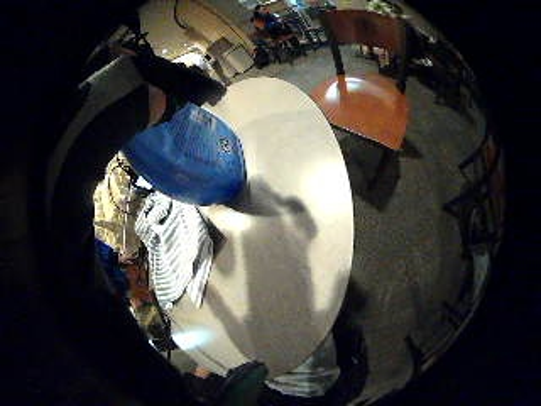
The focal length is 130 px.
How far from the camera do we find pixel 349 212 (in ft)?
0.24

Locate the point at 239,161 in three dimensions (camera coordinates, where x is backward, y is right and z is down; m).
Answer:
(-0.120, -0.035, -0.033)

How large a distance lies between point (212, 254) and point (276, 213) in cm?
8.7

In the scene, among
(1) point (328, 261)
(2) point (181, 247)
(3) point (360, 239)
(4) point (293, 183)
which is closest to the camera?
(1) point (328, 261)

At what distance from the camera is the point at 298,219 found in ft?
0.29

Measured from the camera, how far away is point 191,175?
7.7 centimetres

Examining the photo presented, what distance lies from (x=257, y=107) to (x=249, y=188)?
120 millimetres

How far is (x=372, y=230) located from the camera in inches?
22.07

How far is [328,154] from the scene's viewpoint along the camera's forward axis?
0.293 feet

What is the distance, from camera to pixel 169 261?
0.15 meters

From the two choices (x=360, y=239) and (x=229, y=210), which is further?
(x=360, y=239)

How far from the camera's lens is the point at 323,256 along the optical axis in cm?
7.3

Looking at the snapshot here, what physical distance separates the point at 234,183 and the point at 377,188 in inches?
31.40

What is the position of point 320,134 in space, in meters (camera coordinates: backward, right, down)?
(-0.097, 0.038, -0.051)

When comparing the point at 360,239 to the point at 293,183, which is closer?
the point at 293,183

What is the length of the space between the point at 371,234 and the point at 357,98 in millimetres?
648

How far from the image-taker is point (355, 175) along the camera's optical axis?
71.5 centimetres

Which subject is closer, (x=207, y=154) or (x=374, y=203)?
(x=207, y=154)

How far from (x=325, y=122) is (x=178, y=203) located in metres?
0.24

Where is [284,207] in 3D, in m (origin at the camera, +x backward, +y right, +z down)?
(-0.097, 0.008, 0.009)

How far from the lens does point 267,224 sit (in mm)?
100

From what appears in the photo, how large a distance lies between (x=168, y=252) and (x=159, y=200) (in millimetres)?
129

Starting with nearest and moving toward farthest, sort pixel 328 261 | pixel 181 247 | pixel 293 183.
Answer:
pixel 328 261 → pixel 293 183 → pixel 181 247
